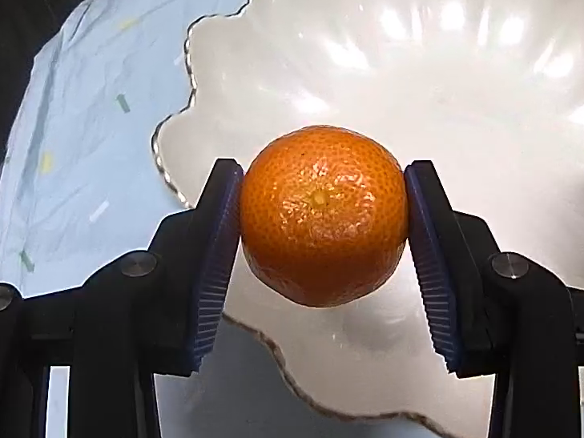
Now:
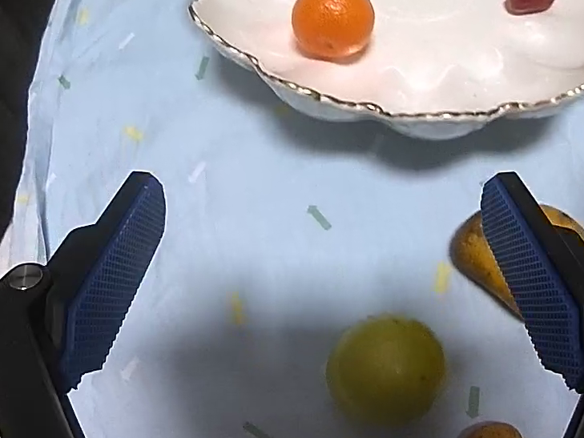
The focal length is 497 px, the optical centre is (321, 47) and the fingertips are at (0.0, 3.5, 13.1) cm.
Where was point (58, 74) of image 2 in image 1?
[19, 247]
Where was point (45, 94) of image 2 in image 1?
[6, 265]
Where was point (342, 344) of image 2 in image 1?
out of view
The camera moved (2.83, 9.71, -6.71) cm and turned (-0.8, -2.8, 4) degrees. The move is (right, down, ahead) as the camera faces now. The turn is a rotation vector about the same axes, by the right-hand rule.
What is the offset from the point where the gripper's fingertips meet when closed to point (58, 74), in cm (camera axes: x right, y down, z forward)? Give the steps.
In image 1: (19, 247)
Lens distortion: too large to triangulate
Depth by eye ≈ 29.6 cm
Right of the camera ≈ -17.5 cm
Down from the camera ≈ 1.8 cm
From the fingertips = (right, down, depth) - fingertips = (-17.5, 1.8, 29.6) - (0.0, 3.5, 13.1) = (-17.5, -1.7, 16.5) cm
Would the fingertips close on that exact spot? no
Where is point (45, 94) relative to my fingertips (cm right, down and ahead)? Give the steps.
In image 1: (6, 265)
Lens distortion: too large to triangulate
Depth by eye ≈ 28.5 cm
Right of the camera ≈ -17.9 cm
Down from the camera ≈ 3.0 cm
From the fingertips = (right, down, depth) - fingertips = (-17.9, 3.0, 28.5) - (0.0, 3.5, 13.1) = (-17.9, -0.5, 15.4) cm
Would the fingertips close on that exact spot? no
